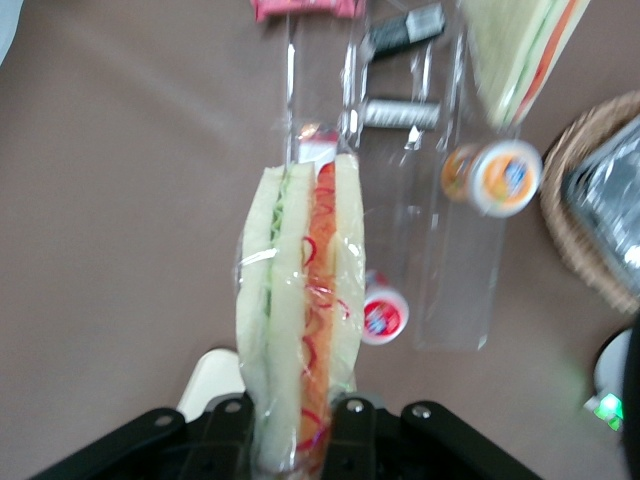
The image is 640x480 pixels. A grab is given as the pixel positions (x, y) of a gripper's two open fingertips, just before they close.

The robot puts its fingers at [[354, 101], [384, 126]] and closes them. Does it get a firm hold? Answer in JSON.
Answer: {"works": false, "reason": "finger_hits_object"}

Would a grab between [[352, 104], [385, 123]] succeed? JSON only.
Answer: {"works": false, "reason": "finger_hits_object"}

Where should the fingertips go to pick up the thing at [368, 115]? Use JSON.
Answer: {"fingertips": [[392, 138], [396, 92]]}

